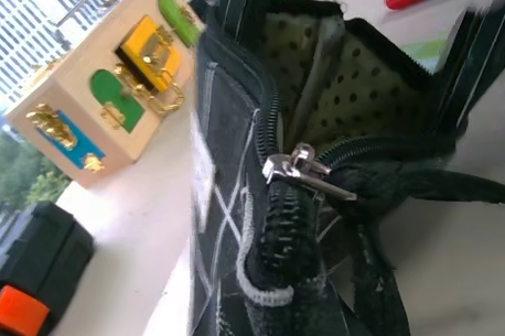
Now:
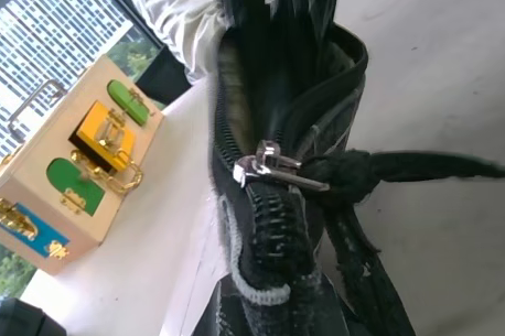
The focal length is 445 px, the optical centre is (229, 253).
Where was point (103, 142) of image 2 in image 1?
[147, 59]
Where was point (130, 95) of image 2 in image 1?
[181, 13]
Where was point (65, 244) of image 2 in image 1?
[101, 158]
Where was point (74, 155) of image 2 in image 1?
[118, 69]
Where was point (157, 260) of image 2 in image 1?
[188, 180]
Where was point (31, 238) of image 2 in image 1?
[69, 148]
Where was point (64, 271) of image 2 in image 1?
[97, 185]
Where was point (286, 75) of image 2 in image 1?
moved
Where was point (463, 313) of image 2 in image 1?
[482, 244]
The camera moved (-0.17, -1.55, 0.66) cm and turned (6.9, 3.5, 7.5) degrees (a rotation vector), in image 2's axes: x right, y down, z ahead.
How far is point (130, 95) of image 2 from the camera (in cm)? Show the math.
Match in image 1: (181, 13)
Lens distortion: small
Without the rotation = (181, 13) rotated by (-6.9, -3.5, -7.5) degrees = (130, 86)
Parallax in y = 86 - 95 = -9 px, too small to triangulate
Estimated depth ≈ 58.9 cm
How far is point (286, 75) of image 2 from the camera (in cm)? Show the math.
Match in image 1: it moved, so can't triangulate
Estimated depth ≈ 12.1 cm
